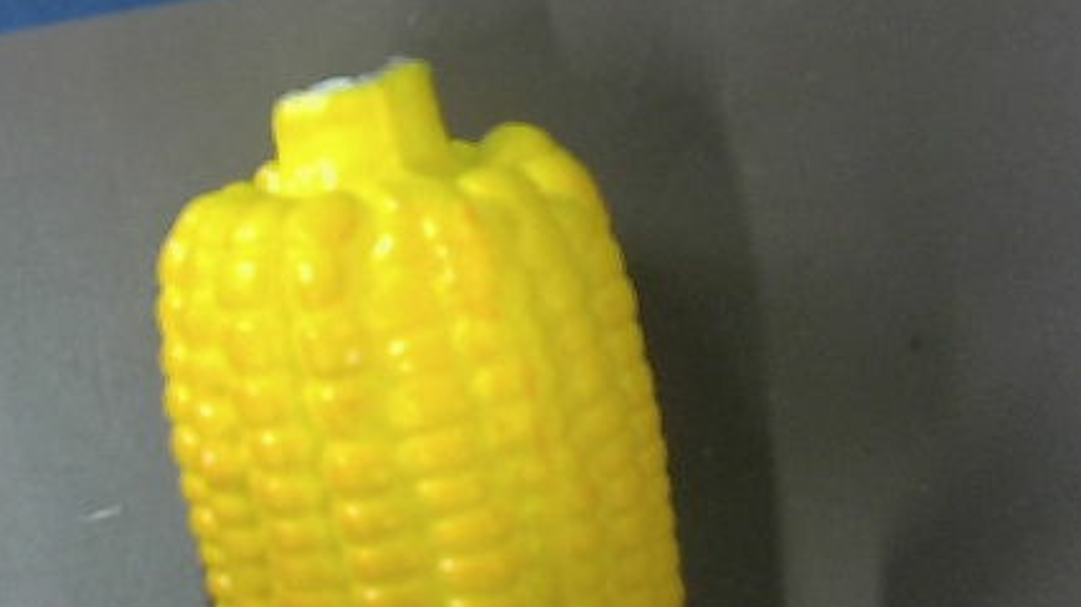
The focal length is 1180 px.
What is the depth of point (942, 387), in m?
0.151
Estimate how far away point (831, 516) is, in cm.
15.5
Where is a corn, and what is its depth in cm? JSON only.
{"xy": [419, 453], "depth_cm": 10.7}
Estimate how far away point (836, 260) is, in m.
0.148
